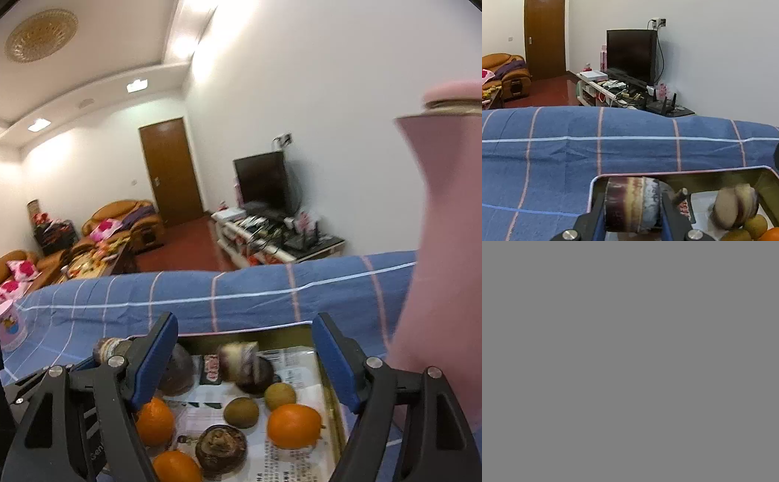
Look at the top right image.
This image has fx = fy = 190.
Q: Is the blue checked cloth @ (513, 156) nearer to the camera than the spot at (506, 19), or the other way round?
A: Pretty sure it's the blue checked cloth @ (513, 156).
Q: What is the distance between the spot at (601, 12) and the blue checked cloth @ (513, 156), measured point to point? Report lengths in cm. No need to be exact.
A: Looks like 261 centimetres.
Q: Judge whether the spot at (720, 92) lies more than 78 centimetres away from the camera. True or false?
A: true
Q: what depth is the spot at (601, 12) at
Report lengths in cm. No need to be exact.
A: I'd say 231 centimetres.
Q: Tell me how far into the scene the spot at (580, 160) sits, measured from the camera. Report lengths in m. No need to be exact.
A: The camera is 0.21 metres from the spot at (580, 160).
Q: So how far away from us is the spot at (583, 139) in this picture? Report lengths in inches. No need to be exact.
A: I'd say 9 inches.
